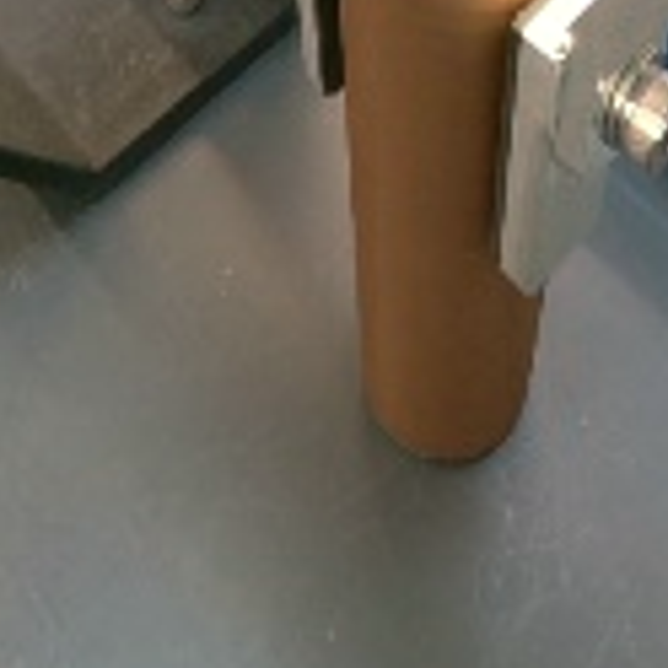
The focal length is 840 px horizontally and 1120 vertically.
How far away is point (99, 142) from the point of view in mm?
221

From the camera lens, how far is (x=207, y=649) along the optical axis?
0.18 meters

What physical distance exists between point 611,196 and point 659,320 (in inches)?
1.18

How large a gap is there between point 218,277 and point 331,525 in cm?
5.7

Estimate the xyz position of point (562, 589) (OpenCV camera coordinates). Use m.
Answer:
(0.049, 0.041, 0.179)

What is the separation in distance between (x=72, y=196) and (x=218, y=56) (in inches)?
1.88

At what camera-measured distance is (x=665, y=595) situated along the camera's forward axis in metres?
0.18

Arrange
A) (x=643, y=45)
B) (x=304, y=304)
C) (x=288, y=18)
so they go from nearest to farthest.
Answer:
(x=643, y=45)
(x=304, y=304)
(x=288, y=18)

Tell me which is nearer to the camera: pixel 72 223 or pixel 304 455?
pixel 304 455

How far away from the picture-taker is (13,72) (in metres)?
0.23

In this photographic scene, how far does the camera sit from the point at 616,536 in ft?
0.60

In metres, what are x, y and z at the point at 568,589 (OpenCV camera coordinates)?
(0.051, 0.041, 0.179)

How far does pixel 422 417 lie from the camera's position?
17.7 cm

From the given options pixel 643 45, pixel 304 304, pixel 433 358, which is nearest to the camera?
pixel 643 45

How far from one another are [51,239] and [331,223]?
2.78 inches

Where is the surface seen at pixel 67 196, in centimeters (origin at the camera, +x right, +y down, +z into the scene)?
(-6.9, -2.7, 22.3)

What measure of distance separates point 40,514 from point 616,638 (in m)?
0.13

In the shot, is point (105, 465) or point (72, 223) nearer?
point (105, 465)

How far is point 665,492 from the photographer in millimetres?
186

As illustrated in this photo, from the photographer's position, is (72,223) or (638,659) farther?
(72,223)

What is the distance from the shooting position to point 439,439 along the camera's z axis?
0.597ft

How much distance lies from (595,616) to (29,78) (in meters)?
0.18

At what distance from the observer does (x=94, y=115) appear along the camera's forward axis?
0.22 metres
